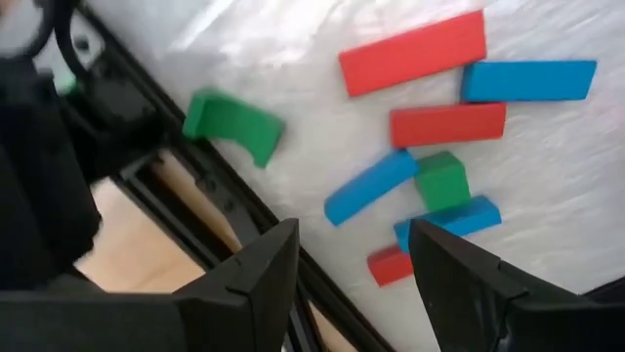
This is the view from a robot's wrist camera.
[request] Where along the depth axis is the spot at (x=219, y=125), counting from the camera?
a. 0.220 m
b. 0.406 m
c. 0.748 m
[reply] a. 0.220 m
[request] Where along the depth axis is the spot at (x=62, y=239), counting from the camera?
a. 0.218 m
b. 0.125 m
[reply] b. 0.125 m
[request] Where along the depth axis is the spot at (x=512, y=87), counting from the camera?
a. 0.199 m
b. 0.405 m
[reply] a. 0.199 m
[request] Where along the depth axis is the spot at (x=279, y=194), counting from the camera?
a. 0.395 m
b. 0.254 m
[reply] b. 0.254 m
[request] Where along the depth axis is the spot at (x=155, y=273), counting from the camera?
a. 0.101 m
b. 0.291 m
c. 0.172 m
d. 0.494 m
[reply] b. 0.291 m
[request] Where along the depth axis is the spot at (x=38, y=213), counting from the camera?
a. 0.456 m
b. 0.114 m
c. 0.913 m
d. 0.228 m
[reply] b. 0.114 m
